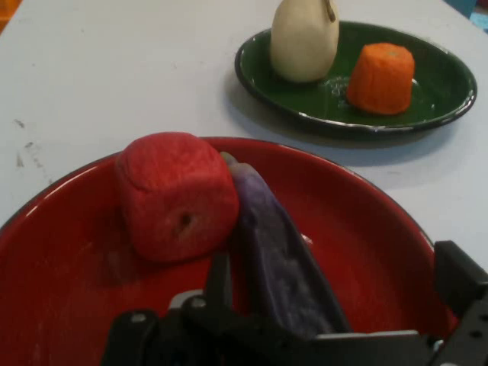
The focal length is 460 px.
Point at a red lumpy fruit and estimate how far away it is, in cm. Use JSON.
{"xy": [177, 194], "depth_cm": 25.1}
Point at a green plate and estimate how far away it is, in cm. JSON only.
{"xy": [446, 83], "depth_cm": 44.6}
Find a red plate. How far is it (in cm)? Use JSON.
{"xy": [367, 229], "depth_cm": 29.1}
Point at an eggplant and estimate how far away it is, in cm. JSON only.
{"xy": [279, 258], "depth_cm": 24.7}
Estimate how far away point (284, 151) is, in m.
0.324
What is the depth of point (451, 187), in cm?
35.2
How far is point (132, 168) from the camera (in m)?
0.259
